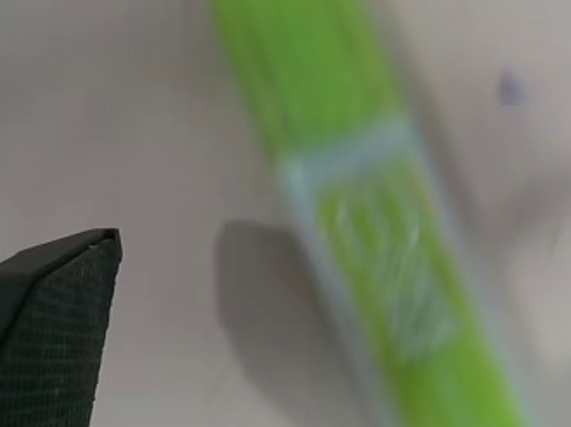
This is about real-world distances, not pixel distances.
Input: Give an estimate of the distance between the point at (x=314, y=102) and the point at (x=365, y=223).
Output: Best guess: 2.4 centimeters.
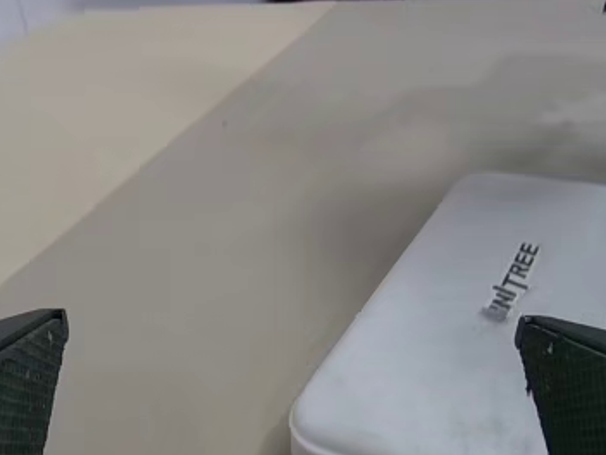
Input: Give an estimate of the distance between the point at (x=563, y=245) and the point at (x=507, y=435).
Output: Best guess: 10.4 centimeters.
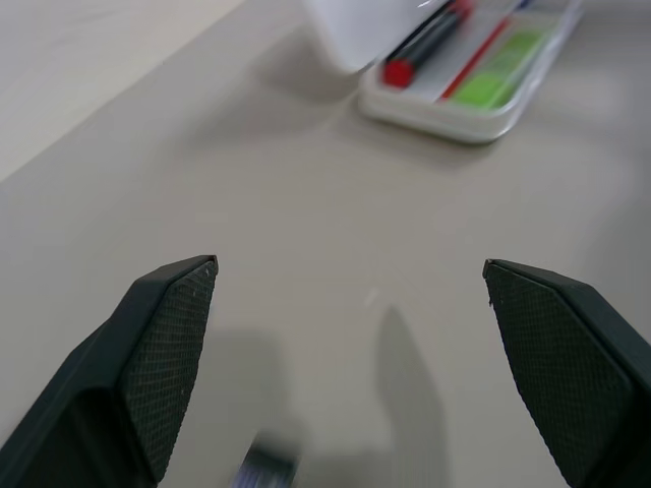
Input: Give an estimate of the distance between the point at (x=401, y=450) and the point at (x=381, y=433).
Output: Best guess: 0.7 centimeters.
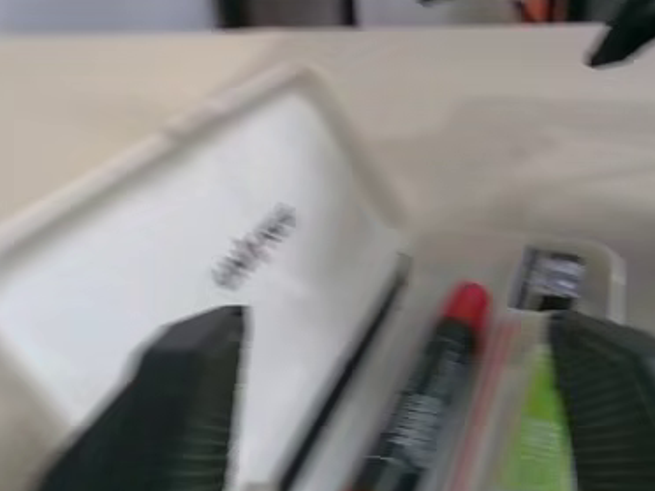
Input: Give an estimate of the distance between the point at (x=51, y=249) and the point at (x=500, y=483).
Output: Best guess: 13.0 centimeters.
